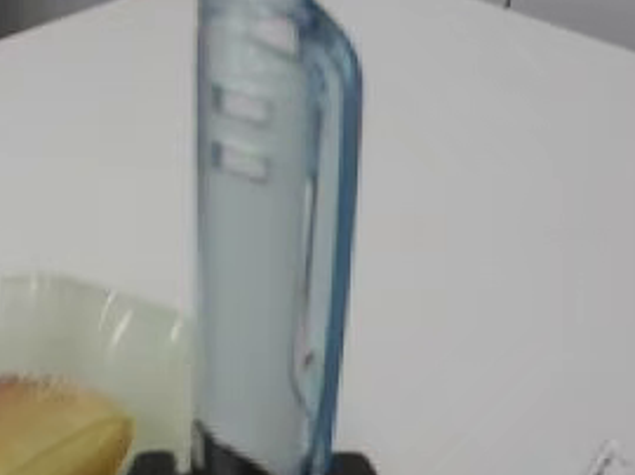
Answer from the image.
Prompt: Quick one: depth of the spot at 248,257?
a: 49 millimetres
b: 101 millimetres
Response: b

Prompt: Quick one: depth of the spot at 382,283?
a: 2850 millimetres
b: 687 millimetres
c: 5805 millimetres
d: 1400 millimetres
Response: b

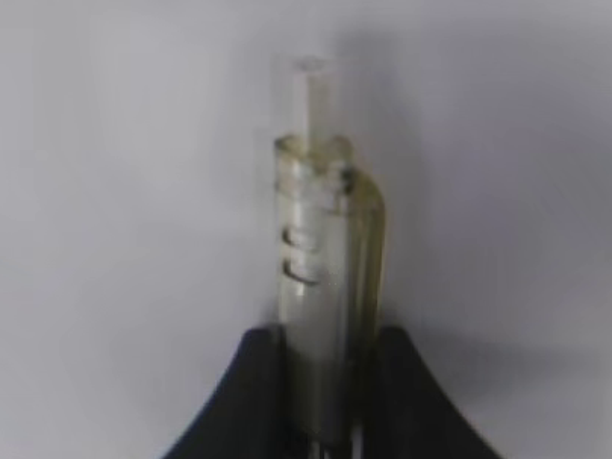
Prompt: Quick one: depth of the spot at 312,84?
a: 105 millimetres
b: 167 millimetres
Response: a

Prompt: Quick one: depth of the spot at 47,176?
a: 198 millimetres
b: 116 millimetres
Response: b

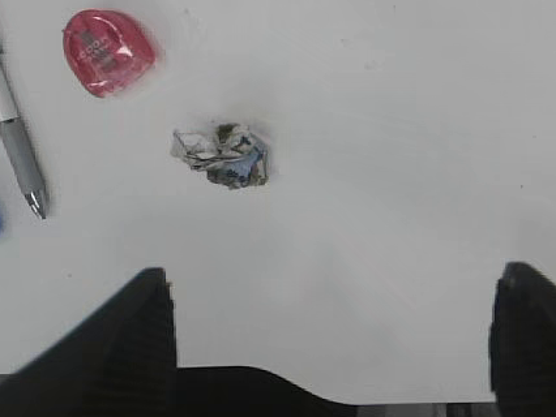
Prompt: Quick one: depth of the spot at 252,77?
a: 320 millimetres
b: 473 millimetres
Response: a

Prompt: Quick one: depth of the spot at 189,203?
a: 161 millimetres
b: 347 millimetres
c: 747 millimetres
d: 75 millimetres
Response: b

